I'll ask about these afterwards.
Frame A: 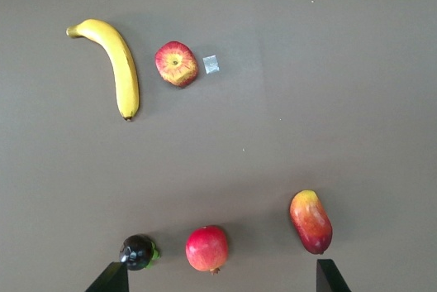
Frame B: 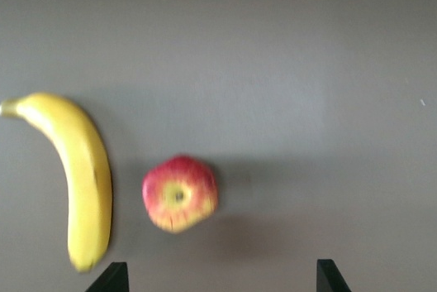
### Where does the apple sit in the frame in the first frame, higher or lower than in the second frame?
higher

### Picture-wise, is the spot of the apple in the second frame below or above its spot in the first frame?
below

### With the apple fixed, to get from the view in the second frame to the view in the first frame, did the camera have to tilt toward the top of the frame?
no

